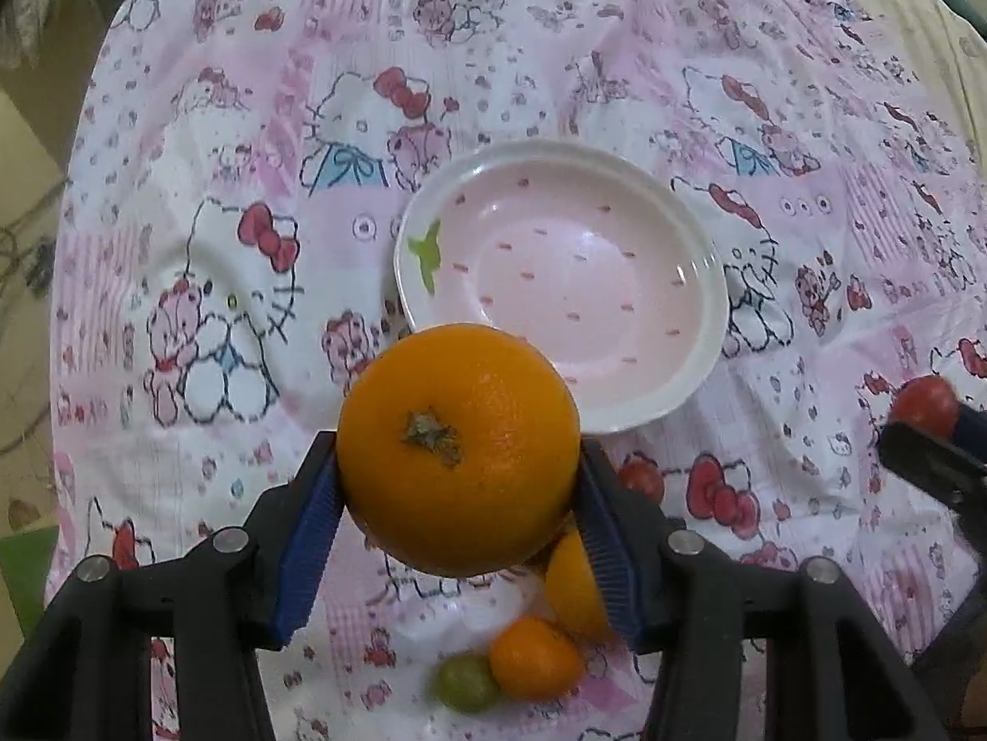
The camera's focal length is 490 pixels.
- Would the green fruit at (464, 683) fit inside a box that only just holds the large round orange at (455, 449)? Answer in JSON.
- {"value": "yes"}
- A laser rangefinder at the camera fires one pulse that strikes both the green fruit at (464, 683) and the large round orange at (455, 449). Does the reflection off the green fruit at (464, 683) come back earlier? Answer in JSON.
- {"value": "no"}
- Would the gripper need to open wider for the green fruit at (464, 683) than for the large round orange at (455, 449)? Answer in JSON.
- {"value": "no"}
